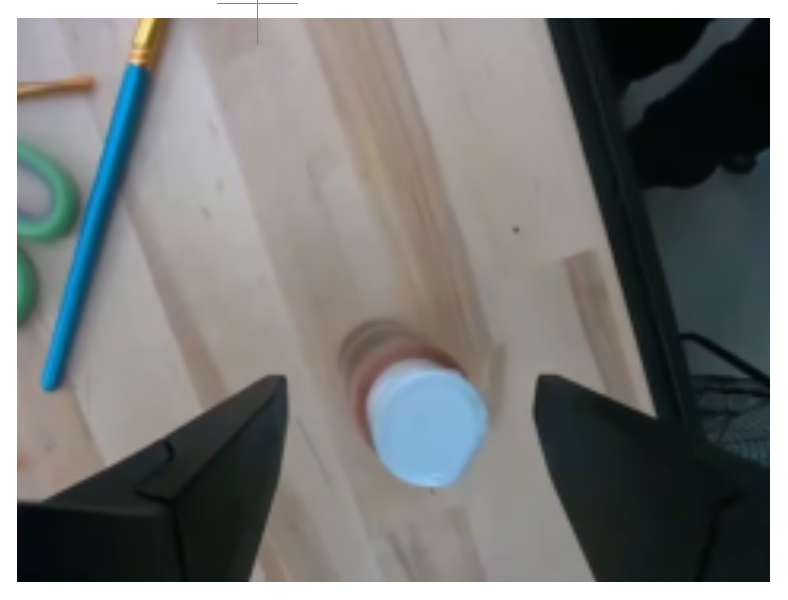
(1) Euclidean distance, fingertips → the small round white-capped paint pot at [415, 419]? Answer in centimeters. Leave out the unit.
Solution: 0.8
